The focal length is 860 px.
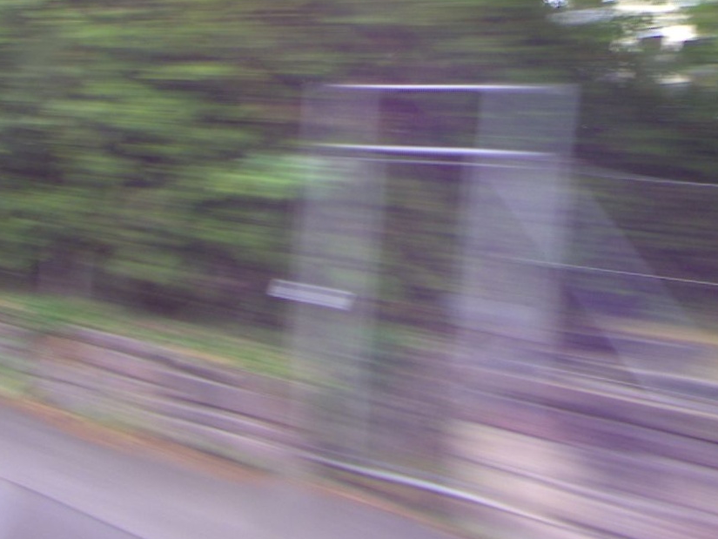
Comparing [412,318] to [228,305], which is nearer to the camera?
[228,305]

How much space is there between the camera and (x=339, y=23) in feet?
16.9

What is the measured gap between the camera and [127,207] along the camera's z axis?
5.76 m

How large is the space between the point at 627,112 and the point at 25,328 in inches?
224

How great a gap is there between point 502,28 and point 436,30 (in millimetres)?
1383

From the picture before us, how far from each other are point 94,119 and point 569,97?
408cm

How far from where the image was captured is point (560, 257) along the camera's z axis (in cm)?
721

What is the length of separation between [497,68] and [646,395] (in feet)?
9.13

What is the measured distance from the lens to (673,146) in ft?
27.8

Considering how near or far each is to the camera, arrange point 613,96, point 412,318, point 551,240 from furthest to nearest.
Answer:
1. point 613,96
2. point 551,240
3. point 412,318

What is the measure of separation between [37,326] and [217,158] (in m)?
1.76

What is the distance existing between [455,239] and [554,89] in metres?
1.91

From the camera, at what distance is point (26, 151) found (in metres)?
5.99

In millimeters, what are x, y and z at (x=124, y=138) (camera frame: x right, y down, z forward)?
(-1519, -836, 5816)

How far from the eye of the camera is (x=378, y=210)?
5.79m

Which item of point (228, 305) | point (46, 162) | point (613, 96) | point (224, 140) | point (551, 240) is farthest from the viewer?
point (613, 96)

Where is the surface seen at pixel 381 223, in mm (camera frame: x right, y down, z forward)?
(168, -308, 5939)

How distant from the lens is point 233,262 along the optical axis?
5588mm

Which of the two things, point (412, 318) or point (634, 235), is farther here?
point (634, 235)

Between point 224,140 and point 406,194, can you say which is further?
point 406,194

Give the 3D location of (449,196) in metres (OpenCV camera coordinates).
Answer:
(0.70, -0.54, 6.53)

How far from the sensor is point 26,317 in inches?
238

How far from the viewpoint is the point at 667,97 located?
8.40 metres
